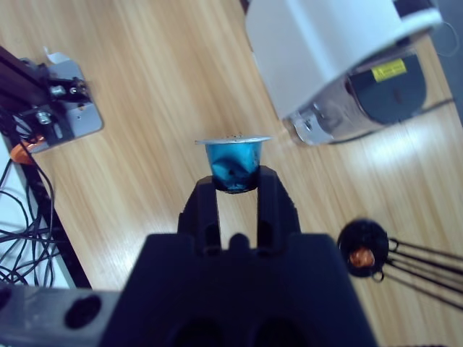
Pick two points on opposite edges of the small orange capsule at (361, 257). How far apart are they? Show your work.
Real span ≈ 3.4 cm
Opposite edges: (361, 247), (361, 267)
Span in the image = 267 - 247 = 20 px
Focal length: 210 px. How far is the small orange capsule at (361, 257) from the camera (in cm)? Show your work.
Depth = focal length × real span / span in the image = 210 × 3.4 / 20 = 35.7 cm
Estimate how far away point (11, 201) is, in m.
0.298
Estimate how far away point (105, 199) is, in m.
0.323
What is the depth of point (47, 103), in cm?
27.1
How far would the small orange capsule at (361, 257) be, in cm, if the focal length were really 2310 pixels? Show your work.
Depth = focal length × real span / span in the image = 2310 × 3.4 / 20 = 392.7 cm
